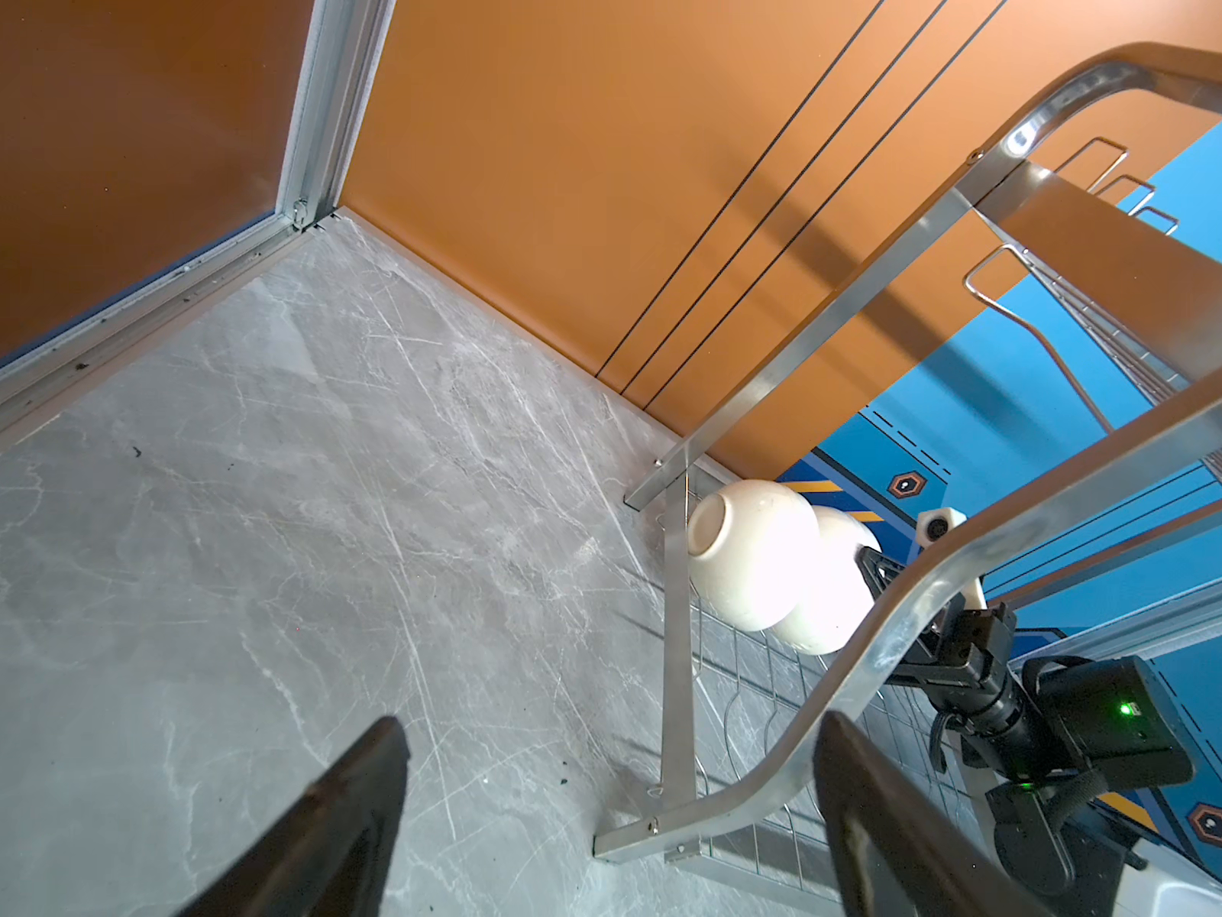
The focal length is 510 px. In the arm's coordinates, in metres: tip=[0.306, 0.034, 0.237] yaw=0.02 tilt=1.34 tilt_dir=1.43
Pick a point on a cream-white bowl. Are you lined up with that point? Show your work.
Cream-white bowl: at (750, 529)
Going straight down, the gripper lands at: (319, 909)
Offset right in the picture ≈ 0.191 m
Offset up in the picture ≈ 0.203 m
Picture right, in the arm's axes = (cos(yaw), sin(yaw)) = (cos(0.02), sin(0.02)) = (1.000, 0.020)
Picture up, in the arm's axes = (-sin(yaw), cos(yaw)) = (-0.020, 1.000)
Move = offset right × picture right + offset up × picture up = 0.191 × (1.000, 0.020) + 0.203 × (-0.020, 1.000) = (0.187, 0.207) m
New position = tip + move = (0.306, 0.034) + (0.187, 0.207) = (0.493, 0.241) m
Distance to move = √(0.187² + 0.207²) = 0.279 m
Lined up (within 0.02 m)? 0.279 ≥ 0.02, so no
